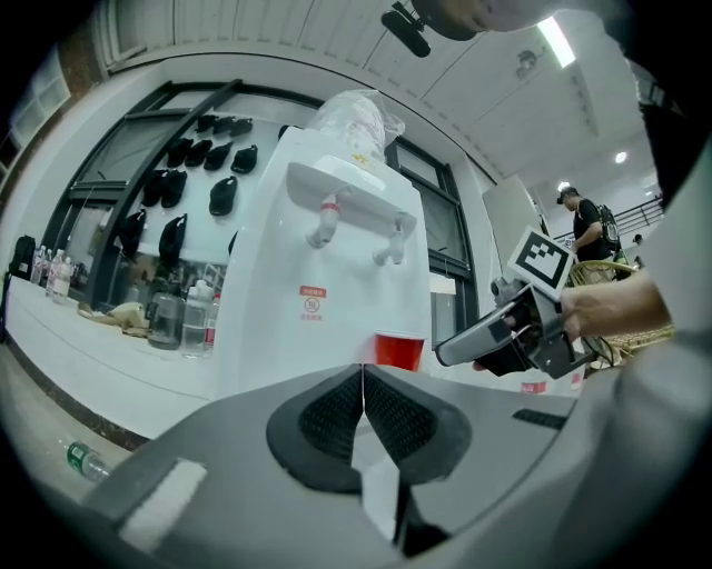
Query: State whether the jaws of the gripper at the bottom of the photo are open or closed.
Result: Closed at the tips
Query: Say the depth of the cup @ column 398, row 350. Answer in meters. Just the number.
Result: 0.216
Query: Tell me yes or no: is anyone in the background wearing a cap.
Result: Yes, the person standing in the background on the right is wearing a dark cap.
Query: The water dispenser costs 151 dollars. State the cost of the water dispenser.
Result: The water dispenser costs 151 dollars.
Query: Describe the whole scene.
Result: A white water dispenser with two taps stands in the middle of a bright room, with a red cup in front of it. Black caps hang by the window on the left, above a ledge holding several bottles. On the right, a hand holds a gripper device with a black-and-white square marker, and a person in dark clothes stands in the background.
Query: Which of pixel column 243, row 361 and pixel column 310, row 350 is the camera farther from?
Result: pixel column 310, row 350
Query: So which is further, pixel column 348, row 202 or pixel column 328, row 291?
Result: pixel column 348, row 202
